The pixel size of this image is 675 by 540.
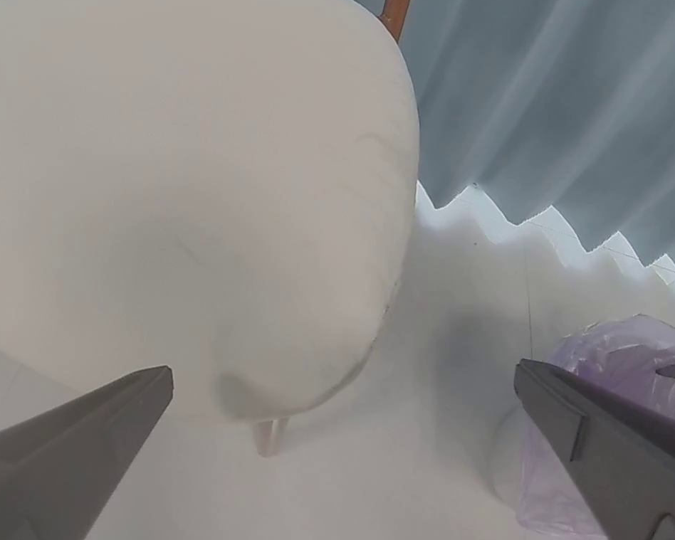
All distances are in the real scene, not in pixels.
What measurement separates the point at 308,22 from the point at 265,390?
0.804 feet

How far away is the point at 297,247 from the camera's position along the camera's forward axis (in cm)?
14.6

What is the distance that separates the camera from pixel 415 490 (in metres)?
0.507

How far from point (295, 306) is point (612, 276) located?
3.036 ft

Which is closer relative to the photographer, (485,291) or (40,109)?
(40,109)

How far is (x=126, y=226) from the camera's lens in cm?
13.5

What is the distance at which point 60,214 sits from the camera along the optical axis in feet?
0.427

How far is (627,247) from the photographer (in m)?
0.806

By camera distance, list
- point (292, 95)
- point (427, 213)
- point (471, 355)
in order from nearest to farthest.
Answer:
point (292, 95) → point (471, 355) → point (427, 213)

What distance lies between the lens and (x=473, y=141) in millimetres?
563

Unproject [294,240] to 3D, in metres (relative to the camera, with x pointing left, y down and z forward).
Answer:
(0.017, -0.012, 0.147)

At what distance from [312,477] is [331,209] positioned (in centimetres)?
46.2

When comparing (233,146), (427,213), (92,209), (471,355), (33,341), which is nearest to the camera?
(33,341)

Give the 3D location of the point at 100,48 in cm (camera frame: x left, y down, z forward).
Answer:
(15.1, -13.1, 17.7)

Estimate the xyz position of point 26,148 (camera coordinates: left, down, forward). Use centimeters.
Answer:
(15.1, -5.1, 13.8)

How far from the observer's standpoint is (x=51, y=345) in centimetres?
11.4

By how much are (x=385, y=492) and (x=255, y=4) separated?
60.0cm

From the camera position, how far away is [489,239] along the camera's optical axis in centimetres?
74.8

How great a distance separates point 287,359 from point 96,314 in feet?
0.230

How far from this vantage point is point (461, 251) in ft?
2.362

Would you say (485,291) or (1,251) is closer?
(1,251)

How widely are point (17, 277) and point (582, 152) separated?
0.711 metres

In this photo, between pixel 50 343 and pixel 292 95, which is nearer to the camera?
pixel 50 343
